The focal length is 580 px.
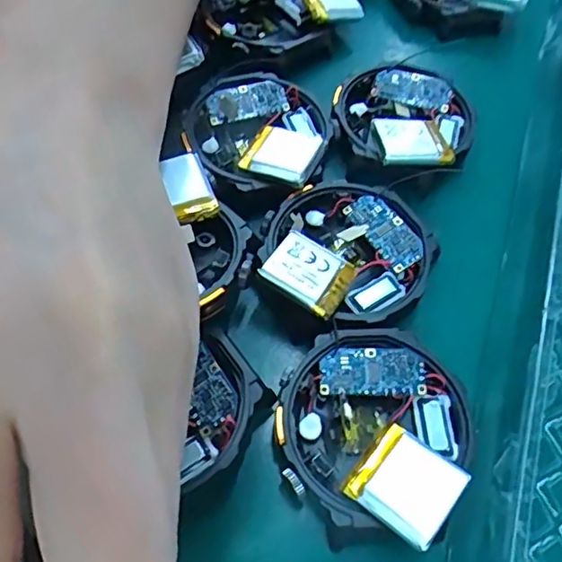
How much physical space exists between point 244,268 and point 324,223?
3.5 centimetres

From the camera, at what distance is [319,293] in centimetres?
15.7

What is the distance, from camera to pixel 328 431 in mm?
149

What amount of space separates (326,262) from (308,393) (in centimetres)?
3.7

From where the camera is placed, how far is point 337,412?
5.96 inches

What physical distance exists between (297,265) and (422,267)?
0.04 m

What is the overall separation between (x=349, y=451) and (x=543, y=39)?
19.8 cm

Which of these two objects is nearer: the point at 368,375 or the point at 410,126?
the point at 368,375

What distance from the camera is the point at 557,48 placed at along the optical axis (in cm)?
23.6

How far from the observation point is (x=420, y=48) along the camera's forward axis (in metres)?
0.24

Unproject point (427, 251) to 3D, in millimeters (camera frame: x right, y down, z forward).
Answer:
(44, -9, 172)

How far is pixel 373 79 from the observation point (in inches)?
8.37

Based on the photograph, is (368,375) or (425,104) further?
(425,104)

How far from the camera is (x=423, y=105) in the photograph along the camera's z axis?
20.9cm

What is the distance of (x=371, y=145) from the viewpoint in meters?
0.19

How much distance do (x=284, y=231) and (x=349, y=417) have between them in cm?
5.7

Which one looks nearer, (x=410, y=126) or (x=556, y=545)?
(x=556, y=545)

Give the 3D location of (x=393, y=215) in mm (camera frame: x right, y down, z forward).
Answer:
(35, -20, 178)

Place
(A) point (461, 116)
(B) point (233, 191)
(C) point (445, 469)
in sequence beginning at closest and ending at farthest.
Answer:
(C) point (445, 469) < (B) point (233, 191) < (A) point (461, 116)

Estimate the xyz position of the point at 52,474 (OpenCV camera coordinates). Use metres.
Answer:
(-0.035, 0.030, 0.090)

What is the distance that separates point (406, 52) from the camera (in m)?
0.24

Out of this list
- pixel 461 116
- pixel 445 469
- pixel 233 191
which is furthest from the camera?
pixel 461 116

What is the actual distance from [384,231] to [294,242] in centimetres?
3.1
